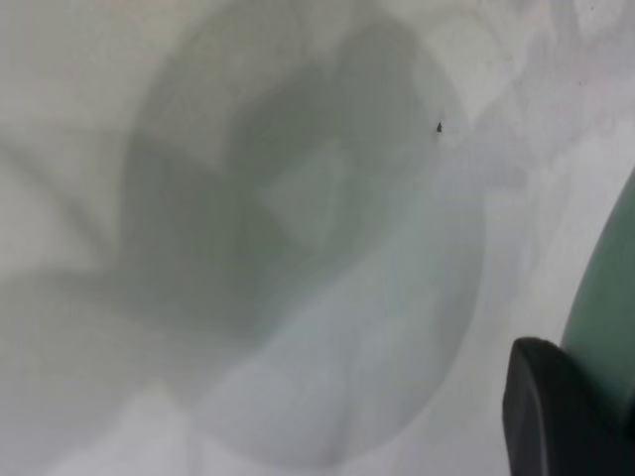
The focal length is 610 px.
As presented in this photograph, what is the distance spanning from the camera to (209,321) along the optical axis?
218 mm

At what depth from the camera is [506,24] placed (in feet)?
1.078

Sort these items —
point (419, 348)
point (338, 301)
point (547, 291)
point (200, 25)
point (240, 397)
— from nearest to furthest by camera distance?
point (200, 25)
point (240, 397)
point (338, 301)
point (419, 348)
point (547, 291)

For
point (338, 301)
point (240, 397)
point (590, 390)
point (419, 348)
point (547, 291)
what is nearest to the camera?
point (590, 390)

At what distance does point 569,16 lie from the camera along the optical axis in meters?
0.375

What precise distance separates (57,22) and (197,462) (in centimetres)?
15.2

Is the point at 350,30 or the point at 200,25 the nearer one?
the point at 200,25

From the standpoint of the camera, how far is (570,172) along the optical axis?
400 millimetres

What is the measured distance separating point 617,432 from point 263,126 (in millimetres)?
164

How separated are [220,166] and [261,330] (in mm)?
66

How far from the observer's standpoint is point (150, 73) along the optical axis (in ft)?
0.633

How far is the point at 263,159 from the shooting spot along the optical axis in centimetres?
22.7

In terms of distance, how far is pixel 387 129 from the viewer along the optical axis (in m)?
0.273

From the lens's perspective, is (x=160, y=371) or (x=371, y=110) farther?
(x=371, y=110)

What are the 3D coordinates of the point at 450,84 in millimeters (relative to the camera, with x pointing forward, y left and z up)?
(301, -62, 79)

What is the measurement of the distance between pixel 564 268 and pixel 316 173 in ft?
0.774

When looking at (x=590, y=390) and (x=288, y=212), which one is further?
(x=288, y=212)

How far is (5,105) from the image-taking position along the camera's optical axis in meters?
0.166

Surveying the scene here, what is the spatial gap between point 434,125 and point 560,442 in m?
0.225

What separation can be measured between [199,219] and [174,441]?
0.078 meters

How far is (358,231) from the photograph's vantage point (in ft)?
0.878

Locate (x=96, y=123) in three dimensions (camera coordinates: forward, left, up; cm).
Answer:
(18.3, 6.8, 3.7)

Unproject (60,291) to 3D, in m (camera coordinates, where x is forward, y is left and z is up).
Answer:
(0.181, 0.078, -0.014)
